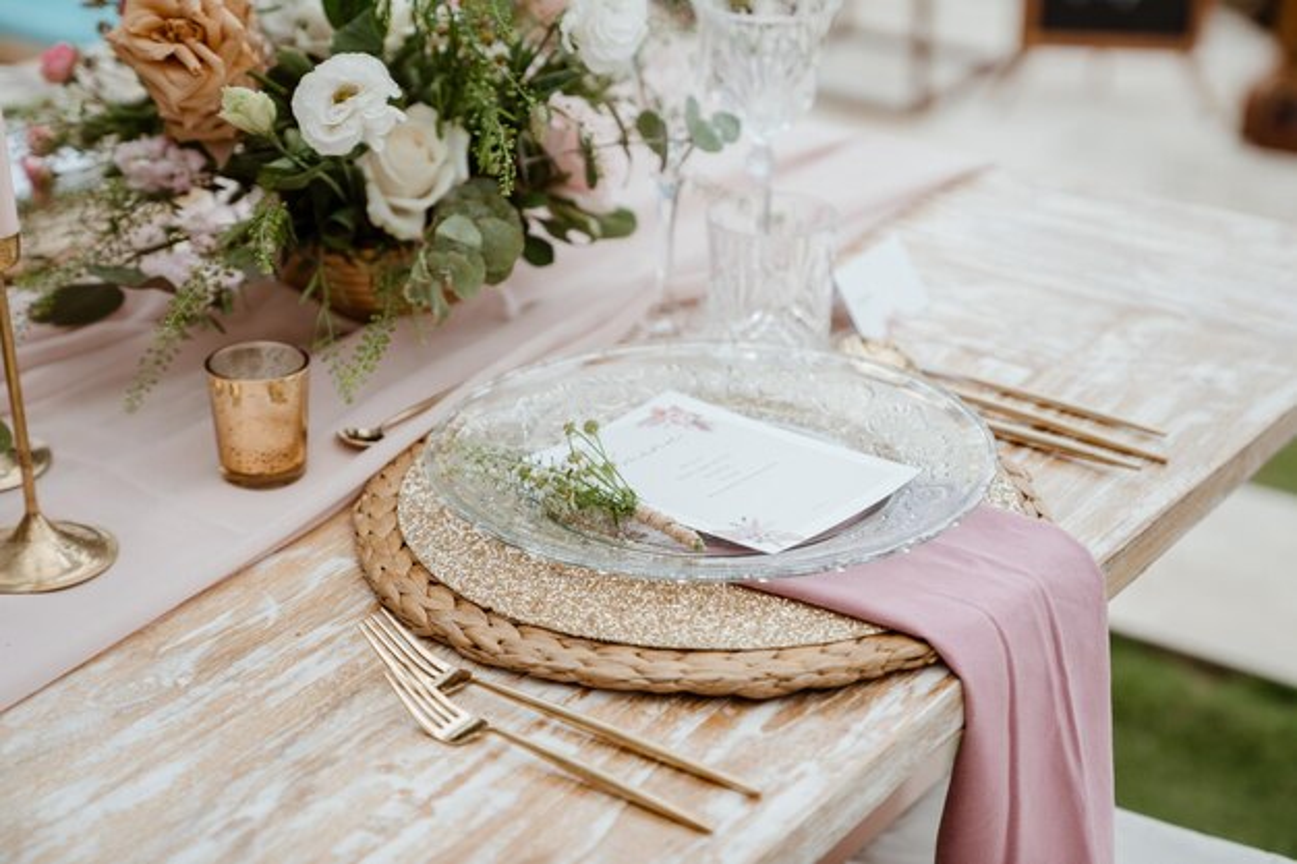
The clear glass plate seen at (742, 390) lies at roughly 1.42 metres from the camera.
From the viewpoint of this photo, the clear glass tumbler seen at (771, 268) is 1.50 metres away.
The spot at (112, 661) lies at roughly 1.23 metres from the camera.
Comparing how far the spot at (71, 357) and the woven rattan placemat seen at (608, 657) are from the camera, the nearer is the woven rattan placemat seen at (608, 657).
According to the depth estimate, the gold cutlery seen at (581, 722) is 1.17 metres from the camera.
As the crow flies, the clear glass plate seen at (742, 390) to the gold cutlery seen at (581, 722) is 0.31 metres.
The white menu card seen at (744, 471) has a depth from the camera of 1.33 metres.
